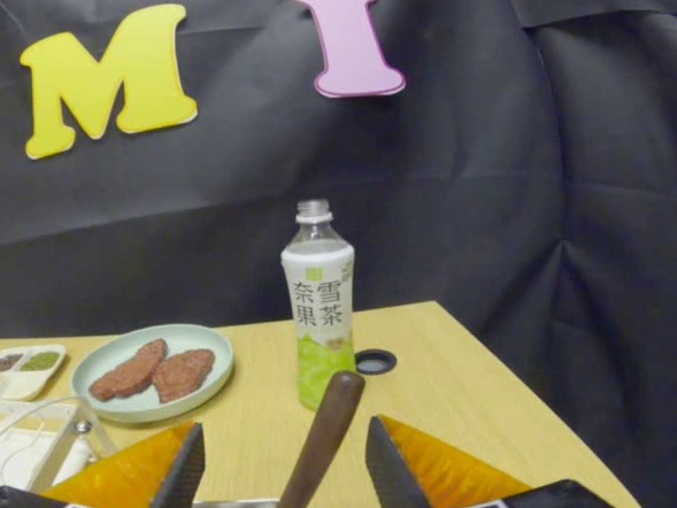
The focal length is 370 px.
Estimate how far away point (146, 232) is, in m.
0.601
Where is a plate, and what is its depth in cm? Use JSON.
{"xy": [154, 408], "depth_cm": 32.8}
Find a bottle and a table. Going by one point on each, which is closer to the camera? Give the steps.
Bottle: pixel (321, 306), depth: about 28.5 cm
Table: pixel (459, 398), depth: about 34.1 cm
Compare the depths: 28.5 < 34.1
Closer: bottle
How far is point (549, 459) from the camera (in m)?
0.217
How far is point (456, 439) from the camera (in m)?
0.280
